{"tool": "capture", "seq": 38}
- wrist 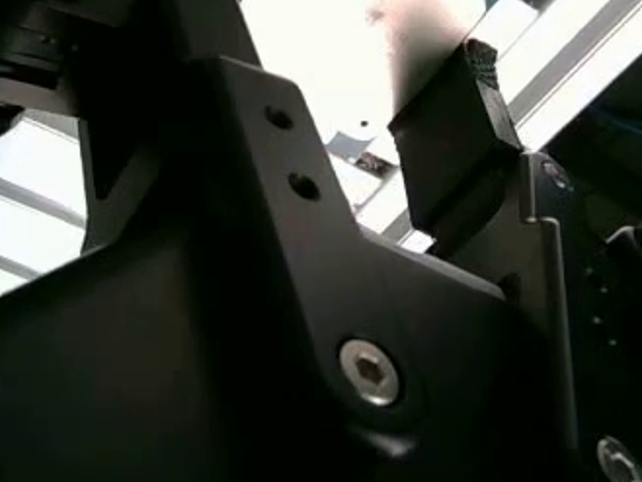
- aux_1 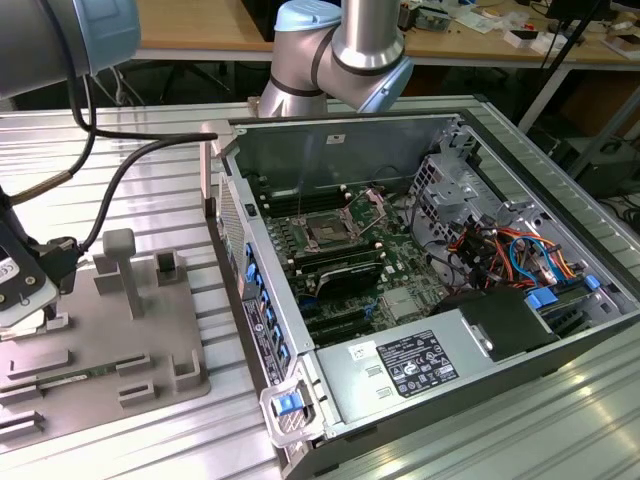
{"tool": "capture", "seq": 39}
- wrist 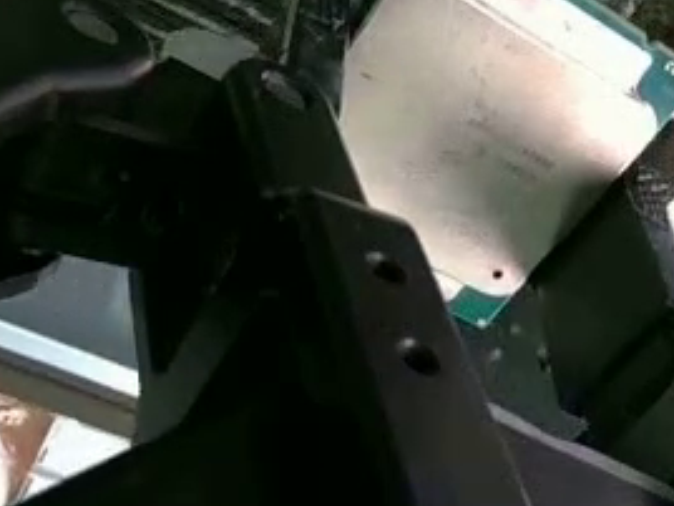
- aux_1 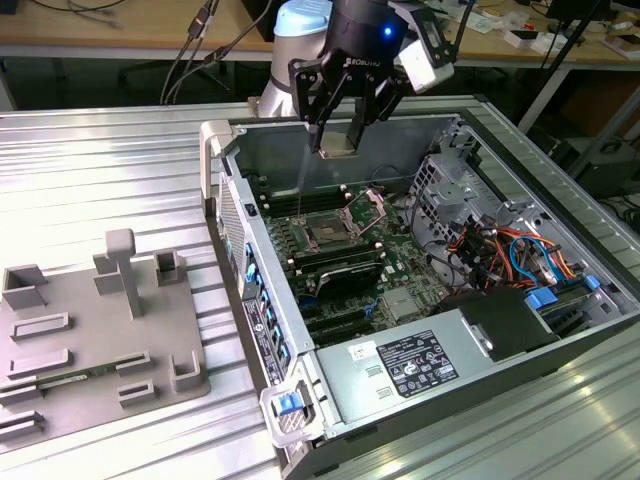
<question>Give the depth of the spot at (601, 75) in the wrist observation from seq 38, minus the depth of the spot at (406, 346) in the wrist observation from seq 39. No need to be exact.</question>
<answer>16 cm</answer>
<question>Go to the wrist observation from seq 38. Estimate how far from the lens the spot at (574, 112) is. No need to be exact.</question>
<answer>26 cm</answer>
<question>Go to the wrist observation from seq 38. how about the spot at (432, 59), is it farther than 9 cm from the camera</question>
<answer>yes</answer>
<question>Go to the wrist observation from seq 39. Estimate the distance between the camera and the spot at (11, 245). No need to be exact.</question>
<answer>11 cm</answer>
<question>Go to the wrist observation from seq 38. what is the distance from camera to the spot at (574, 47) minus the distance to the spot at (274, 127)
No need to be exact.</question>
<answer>15 cm</answer>
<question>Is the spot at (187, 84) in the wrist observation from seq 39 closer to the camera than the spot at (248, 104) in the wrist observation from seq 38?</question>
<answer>no</answer>
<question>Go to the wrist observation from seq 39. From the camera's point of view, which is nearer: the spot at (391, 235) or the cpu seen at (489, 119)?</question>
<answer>the spot at (391, 235)</answer>
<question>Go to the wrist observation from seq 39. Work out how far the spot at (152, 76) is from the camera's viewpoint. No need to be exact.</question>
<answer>11 cm</answer>
